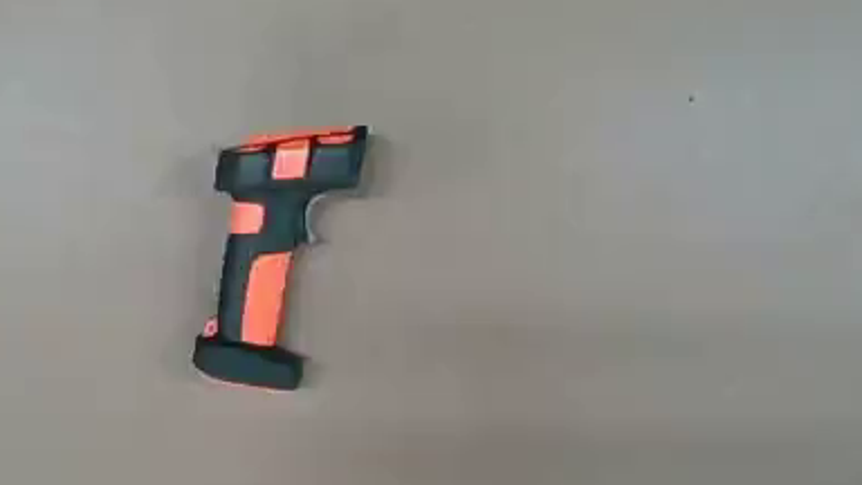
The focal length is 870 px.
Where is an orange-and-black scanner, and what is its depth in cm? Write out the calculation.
Position in the image: (270, 252)
Edges: (228, 379), (299, 133)
Apparent size = sqrt((299 - 228)^2 + (379 - 133)^2) = 256 px
Actual size ≈ 17.8 cm
Distance = focal length * actual size / apparent size = 870 * 17.8 / 256 = 60.5 cm
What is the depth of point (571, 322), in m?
0.66
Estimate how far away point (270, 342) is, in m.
0.63
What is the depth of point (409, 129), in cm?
62.9
